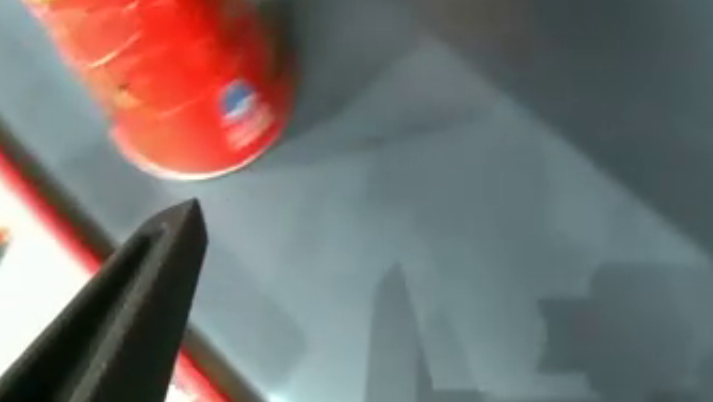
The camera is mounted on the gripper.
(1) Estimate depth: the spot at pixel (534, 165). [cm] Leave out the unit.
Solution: 26.4
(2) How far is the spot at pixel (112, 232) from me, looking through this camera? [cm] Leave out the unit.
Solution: 27.5
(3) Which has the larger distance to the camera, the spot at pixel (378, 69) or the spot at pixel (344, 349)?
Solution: spot at pixel (378, 69)
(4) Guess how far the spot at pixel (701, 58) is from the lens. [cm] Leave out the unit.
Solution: 27.6
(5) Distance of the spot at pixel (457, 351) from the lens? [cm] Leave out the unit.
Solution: 23.8
